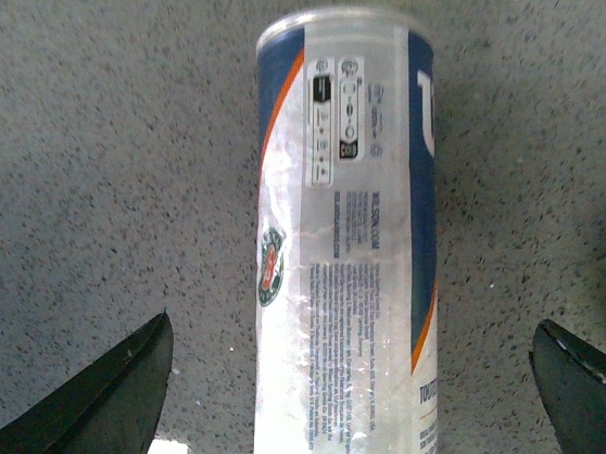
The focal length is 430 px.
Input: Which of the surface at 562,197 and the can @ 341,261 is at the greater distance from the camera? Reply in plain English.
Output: The surface at 562,197 is further away.
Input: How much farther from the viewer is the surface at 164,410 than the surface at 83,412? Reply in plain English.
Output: Around 16.4 cm deeper.
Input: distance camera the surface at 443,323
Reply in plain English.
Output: Looks like 20.6 cm.
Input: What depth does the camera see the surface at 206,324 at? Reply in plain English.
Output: Estimated at 23.1 cm.
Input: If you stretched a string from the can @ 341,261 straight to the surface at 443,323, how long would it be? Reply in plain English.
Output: About 8.5 cm apart.
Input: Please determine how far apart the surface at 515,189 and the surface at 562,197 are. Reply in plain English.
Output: About 2.1 cm apart.
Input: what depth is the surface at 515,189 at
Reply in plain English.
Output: 20.3 cm.
